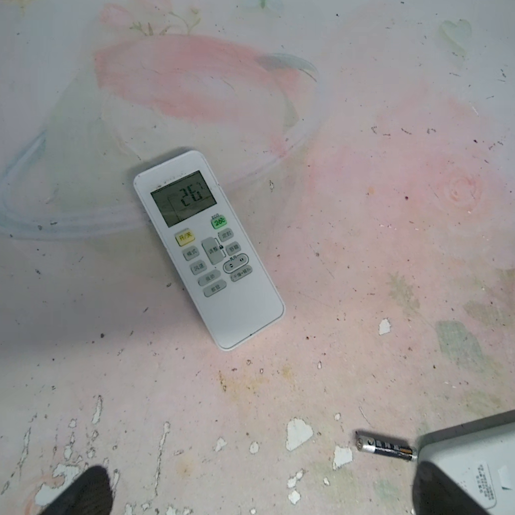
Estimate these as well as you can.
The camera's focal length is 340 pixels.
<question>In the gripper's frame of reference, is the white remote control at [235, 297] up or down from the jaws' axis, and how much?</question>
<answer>down 2.4 centimeters</answer>
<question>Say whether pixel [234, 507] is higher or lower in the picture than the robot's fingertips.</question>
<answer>lower</answer>
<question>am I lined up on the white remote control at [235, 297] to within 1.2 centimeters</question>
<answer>no</answer>
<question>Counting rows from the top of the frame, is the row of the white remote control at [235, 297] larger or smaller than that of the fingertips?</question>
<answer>smaller</answer>
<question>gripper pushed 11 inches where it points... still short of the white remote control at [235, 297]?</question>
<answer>no</answer>
